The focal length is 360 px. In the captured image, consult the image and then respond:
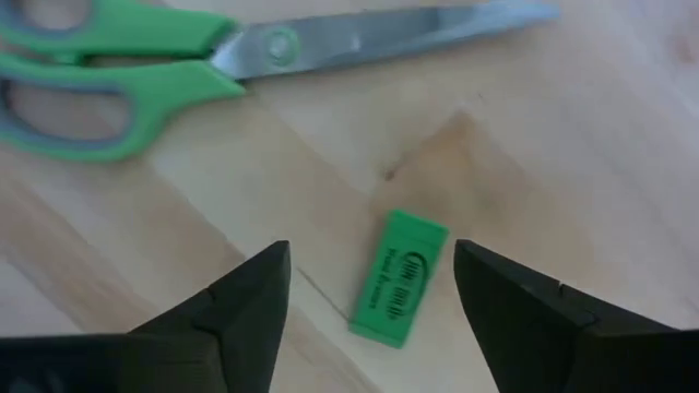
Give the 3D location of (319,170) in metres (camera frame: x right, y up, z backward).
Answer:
(-0.011, 0.009, -0.126)

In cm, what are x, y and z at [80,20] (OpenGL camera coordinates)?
(-10.1, 6.6, -13.2)

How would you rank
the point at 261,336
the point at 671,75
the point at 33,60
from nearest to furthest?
the point at 261,336
the point at 671,75
the point at 33,60

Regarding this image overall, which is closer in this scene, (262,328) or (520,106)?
(262,328)

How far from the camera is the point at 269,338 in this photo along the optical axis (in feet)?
0.266

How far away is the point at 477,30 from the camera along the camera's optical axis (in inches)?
4.25

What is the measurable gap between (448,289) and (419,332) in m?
0.019

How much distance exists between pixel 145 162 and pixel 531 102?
0.140 metres

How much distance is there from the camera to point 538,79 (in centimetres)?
11.0

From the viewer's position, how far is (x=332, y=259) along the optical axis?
0.130 m

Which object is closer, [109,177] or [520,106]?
[520,106]

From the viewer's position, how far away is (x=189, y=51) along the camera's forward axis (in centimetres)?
12.0

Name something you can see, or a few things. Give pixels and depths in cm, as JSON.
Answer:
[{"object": "scissors", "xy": [143, 66], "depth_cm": 12.5}, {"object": "green eraser", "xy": [399, 277], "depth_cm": 12.2}]

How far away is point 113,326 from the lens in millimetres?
152

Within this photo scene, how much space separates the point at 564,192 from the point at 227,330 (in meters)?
0.107

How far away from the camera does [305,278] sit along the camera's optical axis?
13.3cm

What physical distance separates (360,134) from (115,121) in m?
0.095

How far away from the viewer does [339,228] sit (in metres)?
0.128
